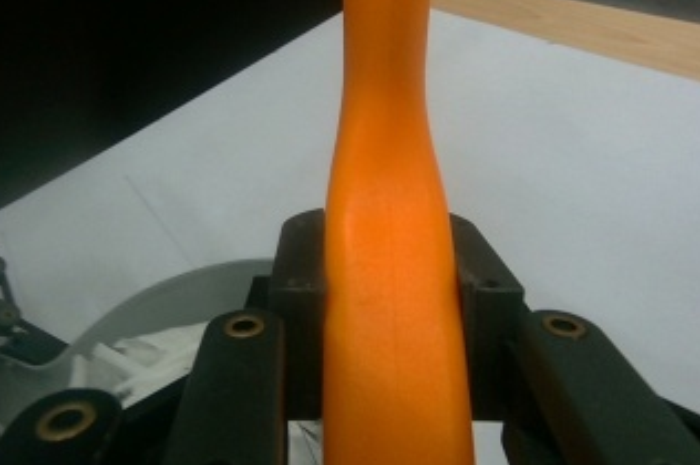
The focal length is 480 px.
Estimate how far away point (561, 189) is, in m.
0.260
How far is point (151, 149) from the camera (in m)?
0.372
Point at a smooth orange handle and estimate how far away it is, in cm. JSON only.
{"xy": [395, 388], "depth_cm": 7.1}
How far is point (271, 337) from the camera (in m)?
0.069
